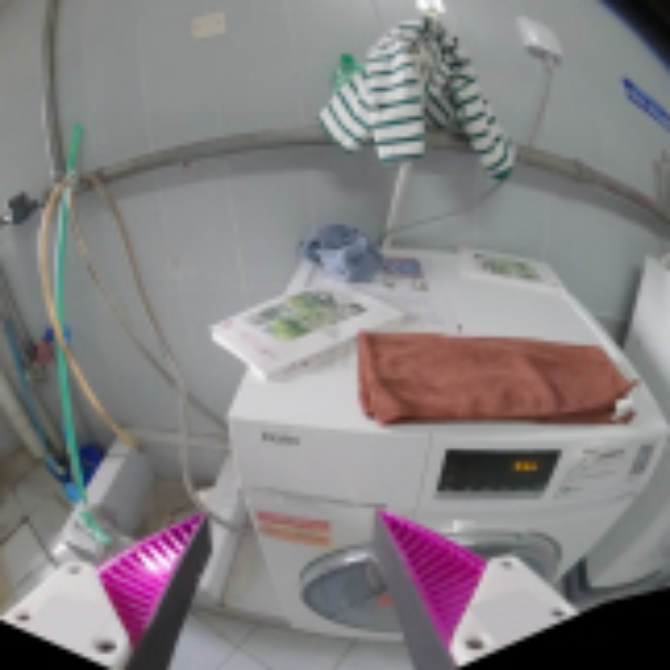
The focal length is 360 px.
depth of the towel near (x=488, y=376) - 38.1 cm
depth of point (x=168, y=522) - 111.9 cm
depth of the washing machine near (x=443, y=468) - 33.8 cm
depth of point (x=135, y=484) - 115.5 cm
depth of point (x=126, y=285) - 98.6 cm
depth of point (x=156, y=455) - 124.6 cm
